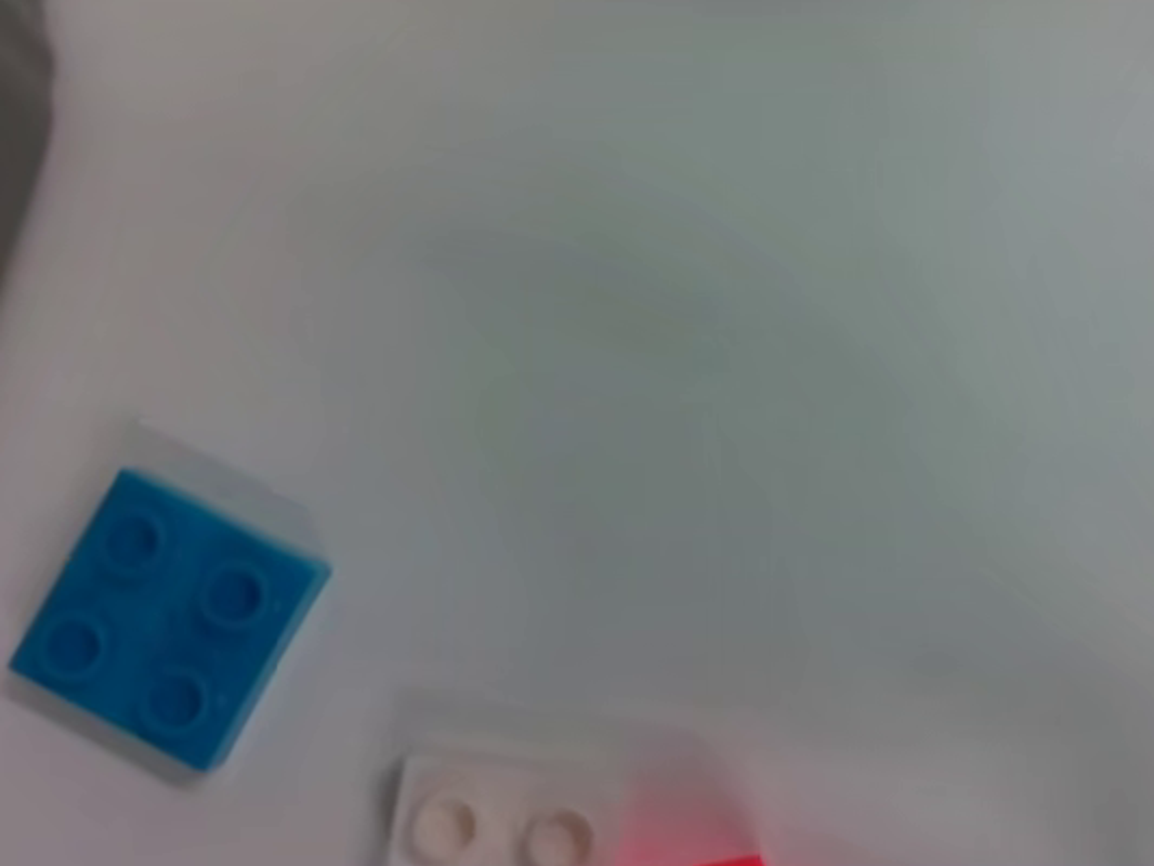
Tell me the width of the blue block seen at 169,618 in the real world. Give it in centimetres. 3.1 centimetres.
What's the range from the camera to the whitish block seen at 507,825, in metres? 0.182 metres.
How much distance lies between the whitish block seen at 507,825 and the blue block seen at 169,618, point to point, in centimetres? 5.4 centimetres.
